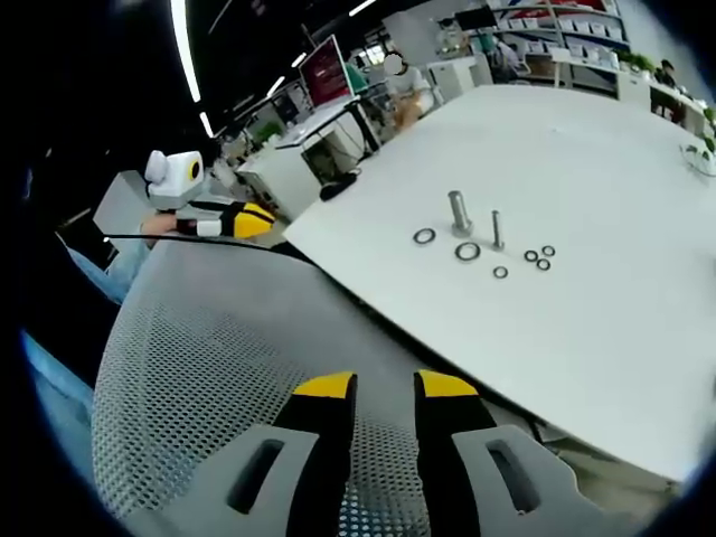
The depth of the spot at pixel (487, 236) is 30 cm.
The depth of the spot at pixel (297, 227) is 58 cm.
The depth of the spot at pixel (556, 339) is 18 cm.
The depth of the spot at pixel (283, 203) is 211 cm.
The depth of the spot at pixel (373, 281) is 34 cm.
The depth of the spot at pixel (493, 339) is 22 cm.
